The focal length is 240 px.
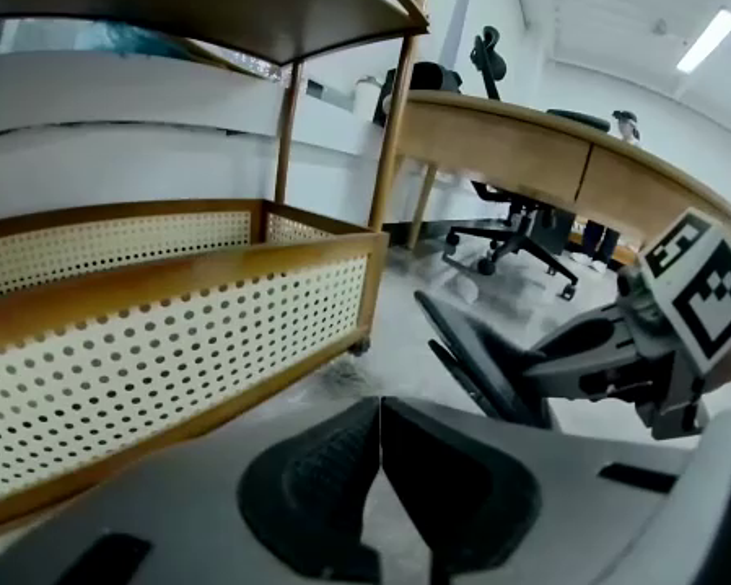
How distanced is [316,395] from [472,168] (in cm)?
48.5

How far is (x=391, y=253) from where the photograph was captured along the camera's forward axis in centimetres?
89.2

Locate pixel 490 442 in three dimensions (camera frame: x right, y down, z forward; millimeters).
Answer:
(37, 46, 63)

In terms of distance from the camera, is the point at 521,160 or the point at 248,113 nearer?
the point at 248,113

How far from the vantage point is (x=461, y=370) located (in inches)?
6.59

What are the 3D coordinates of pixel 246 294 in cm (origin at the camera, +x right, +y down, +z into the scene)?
(-8.9, 0.2, 17.4)

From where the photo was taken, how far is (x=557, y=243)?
5.625 ft

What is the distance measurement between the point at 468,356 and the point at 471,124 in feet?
1.501

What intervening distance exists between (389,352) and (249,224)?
0.353 metres

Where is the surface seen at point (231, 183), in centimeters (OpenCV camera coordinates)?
(-24.6, -19.6, 39.1)

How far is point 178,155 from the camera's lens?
296 millimetres

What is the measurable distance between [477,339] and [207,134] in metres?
0.476

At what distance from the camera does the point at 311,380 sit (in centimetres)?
31.9

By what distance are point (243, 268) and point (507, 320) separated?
2.056 feet

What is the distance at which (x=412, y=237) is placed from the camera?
0.953 m

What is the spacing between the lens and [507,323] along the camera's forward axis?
0.567m

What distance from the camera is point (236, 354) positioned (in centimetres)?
18.7

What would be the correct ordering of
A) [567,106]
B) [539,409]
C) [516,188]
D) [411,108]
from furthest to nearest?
[567,106] → [516,188] → [411,108] → [539,409]

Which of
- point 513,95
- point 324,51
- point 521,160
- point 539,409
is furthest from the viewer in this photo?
point 513,95

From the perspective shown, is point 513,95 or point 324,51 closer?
point 324,51

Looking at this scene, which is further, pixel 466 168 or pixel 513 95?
pixel 513 95

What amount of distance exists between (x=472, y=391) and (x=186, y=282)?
8.10 inches

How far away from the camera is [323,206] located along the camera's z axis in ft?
1.937
